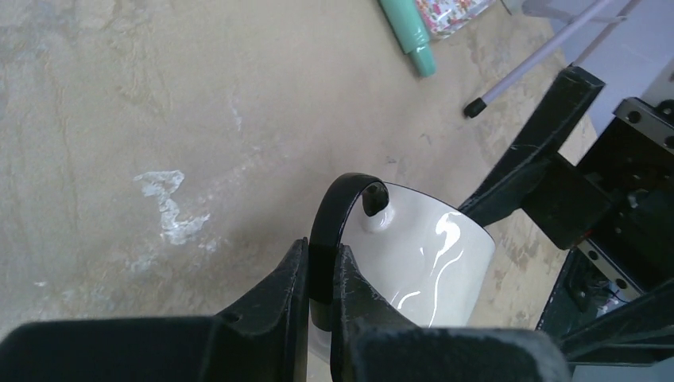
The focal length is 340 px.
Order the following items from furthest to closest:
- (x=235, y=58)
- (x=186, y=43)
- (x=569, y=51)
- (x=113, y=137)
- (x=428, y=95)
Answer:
1. (x=569, y=51)
2. (x=428, y=95)
3. (x=235, y=58)
4. (x=186, y=43)
5. (x=113, y=137)

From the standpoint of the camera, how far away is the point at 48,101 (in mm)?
219

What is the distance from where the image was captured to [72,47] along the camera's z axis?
0.229 m

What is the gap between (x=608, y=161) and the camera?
191 millimetres

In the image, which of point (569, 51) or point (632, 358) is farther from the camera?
point (569, 51)

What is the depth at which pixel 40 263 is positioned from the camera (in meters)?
0.207

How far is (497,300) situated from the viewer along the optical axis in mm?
458

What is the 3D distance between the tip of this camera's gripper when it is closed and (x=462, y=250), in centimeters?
6.4

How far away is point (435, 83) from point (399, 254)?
13.82 inches

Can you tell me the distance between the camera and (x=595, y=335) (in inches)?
6.00

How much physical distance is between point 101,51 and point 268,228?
17.6cm

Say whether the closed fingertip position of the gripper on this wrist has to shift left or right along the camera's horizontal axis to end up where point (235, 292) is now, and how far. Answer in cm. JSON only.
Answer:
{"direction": "left", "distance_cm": 7.7}

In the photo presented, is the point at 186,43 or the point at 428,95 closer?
the point at 186,43

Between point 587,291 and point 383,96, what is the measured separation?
49.1cm

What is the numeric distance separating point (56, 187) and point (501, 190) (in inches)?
10.90

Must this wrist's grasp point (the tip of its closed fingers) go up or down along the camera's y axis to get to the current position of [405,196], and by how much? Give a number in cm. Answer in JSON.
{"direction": "up", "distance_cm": 2.3}

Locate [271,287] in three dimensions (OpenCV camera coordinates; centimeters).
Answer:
(-1.9, 2.6, 9.3)

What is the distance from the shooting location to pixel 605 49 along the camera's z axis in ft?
2.123

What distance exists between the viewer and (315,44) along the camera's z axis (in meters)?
0.343

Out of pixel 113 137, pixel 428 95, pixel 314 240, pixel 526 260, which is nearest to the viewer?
pixel 314 240

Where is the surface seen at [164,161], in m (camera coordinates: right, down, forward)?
(-0.133, -0.024, 0.252)

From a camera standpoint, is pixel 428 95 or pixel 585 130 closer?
pixel 428 95

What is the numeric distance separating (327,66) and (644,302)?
306 millimetres

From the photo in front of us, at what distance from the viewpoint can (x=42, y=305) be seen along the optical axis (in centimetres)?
20.5

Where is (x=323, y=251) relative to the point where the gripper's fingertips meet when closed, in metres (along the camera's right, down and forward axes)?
(0.001, -0.003, -0.019)

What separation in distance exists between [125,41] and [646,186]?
34.4 cm

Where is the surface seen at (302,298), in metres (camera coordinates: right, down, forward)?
(-0.010, 0.026, 0.086)
